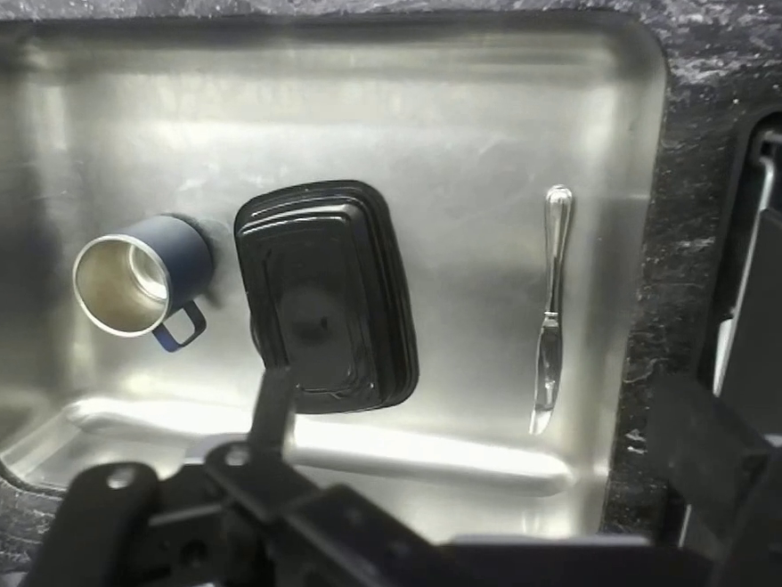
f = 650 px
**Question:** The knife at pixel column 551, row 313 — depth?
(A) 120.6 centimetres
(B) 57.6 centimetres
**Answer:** B

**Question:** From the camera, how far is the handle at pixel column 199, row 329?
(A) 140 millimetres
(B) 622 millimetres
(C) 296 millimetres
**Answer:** B

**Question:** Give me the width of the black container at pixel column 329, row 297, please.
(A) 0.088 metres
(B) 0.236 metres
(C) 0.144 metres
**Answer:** C

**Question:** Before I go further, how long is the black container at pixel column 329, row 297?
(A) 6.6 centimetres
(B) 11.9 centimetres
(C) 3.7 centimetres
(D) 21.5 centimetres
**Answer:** D

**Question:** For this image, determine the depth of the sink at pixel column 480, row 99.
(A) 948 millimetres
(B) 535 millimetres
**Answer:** B

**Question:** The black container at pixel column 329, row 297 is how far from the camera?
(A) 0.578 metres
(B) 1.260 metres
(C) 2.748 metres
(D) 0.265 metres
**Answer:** A

